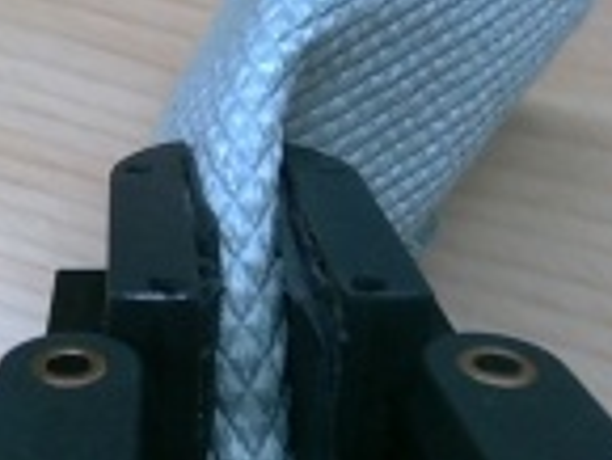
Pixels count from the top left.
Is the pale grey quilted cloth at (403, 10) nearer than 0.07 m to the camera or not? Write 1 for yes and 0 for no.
0

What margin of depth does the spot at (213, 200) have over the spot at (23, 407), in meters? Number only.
0.029

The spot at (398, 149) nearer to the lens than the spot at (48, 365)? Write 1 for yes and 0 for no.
0

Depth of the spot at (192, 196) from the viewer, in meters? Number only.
0.093

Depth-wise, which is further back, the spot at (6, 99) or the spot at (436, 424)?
spot at (6, 99)

